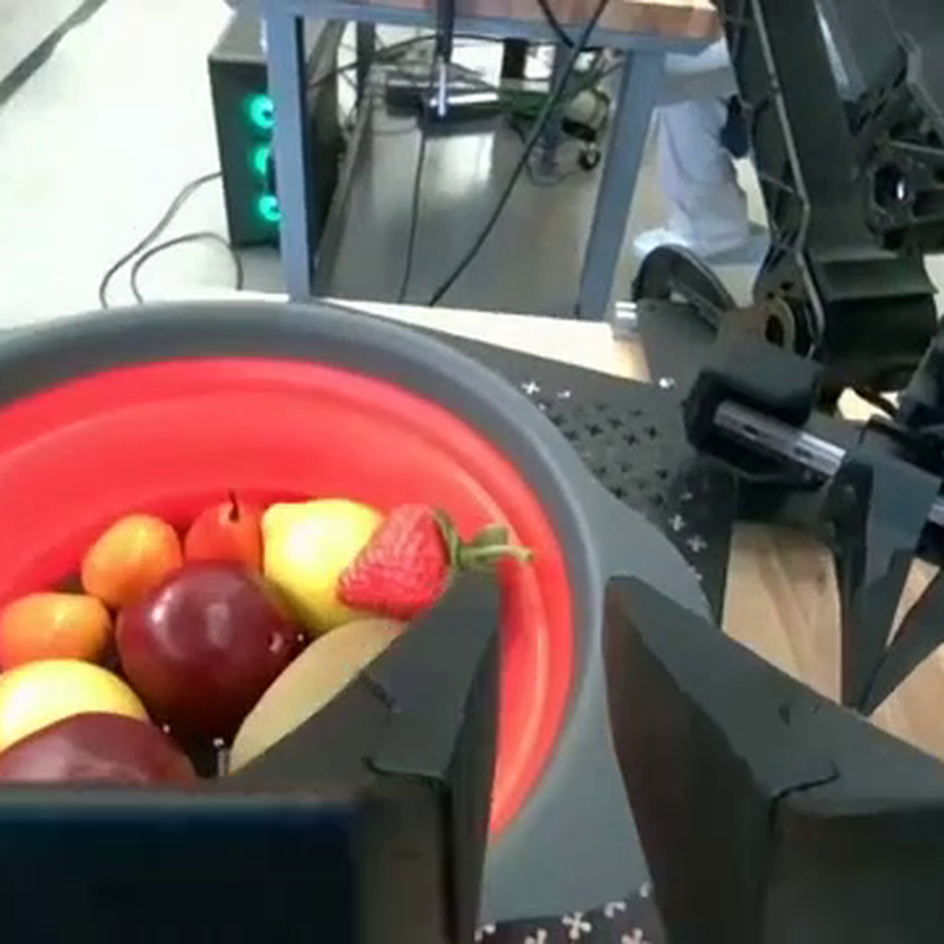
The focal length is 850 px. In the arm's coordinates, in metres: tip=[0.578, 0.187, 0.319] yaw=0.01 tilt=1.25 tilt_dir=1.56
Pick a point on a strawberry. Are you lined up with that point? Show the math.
Strawberry: at (410, 557)
Going straight down, the gripper lands at: (525, 869)
Gap right in the picture ≈ -0.026 m
Gap up in the picture ≈ 0.088 m
Picture right, in the arm's axes = (cos(yaw), sin(yaw)) = (cos(0.01), sin(0.01)) = (1.000, 0.010)
Picture up, in the arm's axes = (-sin(yaw), cos(yaw)) = (-0.010, 1.000)
Move = gap right × picture right + gap up × picture up = -0.026 × (1.000, 0.010) + 0.088 × (-0.010, 1.000) = (-0.027, 0.088) m
New position = tip + move = (0.578, 0.187) + (-0.027, 0.088) = (0.551, 0.275) m
Distance to move = √((-0.027)² + 0.088²) = 0.092 m
Lined up (within 0.02 m)? 0.092 ≥ 0.02, so no
